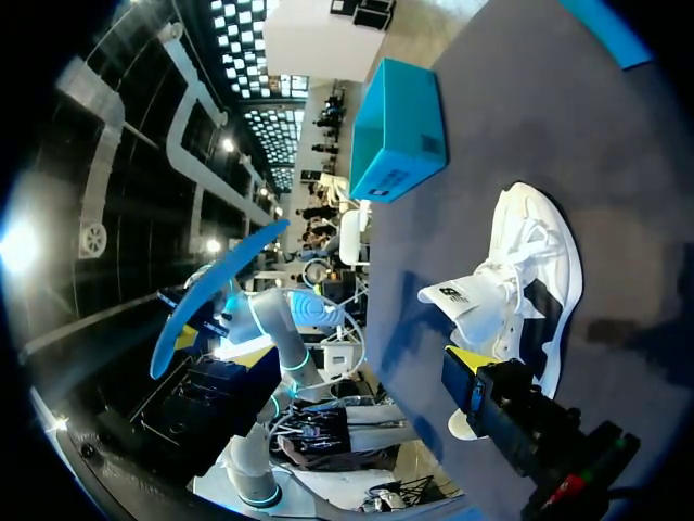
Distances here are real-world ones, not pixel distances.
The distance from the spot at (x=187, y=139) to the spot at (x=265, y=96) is 2.88 m.
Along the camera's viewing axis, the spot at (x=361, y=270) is 3.15 m out.
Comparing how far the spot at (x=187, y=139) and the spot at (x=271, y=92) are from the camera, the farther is the spot at (x=271, y=92).
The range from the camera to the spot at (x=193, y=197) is 4.97 m.
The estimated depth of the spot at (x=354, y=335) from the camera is 4.19 m.
